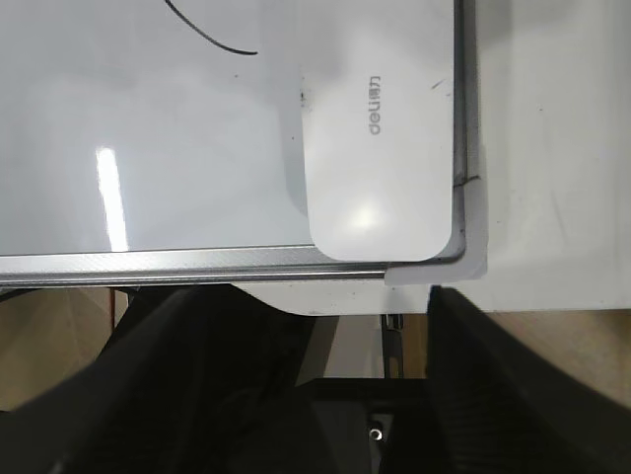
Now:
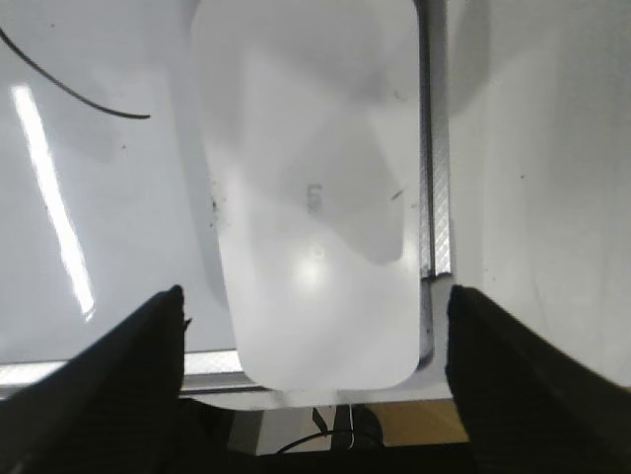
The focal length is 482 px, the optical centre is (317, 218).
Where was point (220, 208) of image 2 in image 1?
[306, 98]
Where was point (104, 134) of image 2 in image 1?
[223, 66]
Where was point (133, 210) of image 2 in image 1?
[236, 126]
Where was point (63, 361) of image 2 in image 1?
[166, 252]
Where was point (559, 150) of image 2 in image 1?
[570, 84]
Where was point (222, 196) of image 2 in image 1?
[308, 87]
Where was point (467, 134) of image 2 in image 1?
[496, 71]
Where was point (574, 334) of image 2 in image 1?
[592, 252]
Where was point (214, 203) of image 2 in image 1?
[302, 94]
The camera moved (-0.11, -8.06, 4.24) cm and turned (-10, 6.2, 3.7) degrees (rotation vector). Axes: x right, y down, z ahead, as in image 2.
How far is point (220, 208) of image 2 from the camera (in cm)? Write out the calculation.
Same point in image 1: (306, 98)
Lens distortion: small
Without the rotation = (306, 98) rotated by (10, -6.2, -3.7) degrees = (240, 5)
Parallax in y = 5 − 208 = -203 px
Pixels from centre = 5 − 218 = -213 px
Depth = (focal length × move down − pixels from centre × move ahead) ÷ parallax = (482 × (-8.06) − (-213) × 4.24) ÷ (-203) = (-3884.92 − (-903.12)) ÷ (-203) = -2981.8 ÷ (-203) = 14.7 cm
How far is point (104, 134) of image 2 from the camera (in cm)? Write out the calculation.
Same point in image 1: (223, 66)
Lens distortion: small
Without the rotation = (223, 66) rotated by (10, -6.2, -3.7) degrees = (144, -30)
Parallax in y = -30 − 134 = -164 px
Pixels from centre = -30 − 218 = -248 px
Depth = (focal length × move down − pixels from centre × move ahead) ÷ parallax = (482 × (-8.06) − (-248) × 4.24) ÷ (-164) = (-3884.92 − (-1051.52)) ÷ (-164) = -2833.4 ÷ (-164) = 17.3 cm
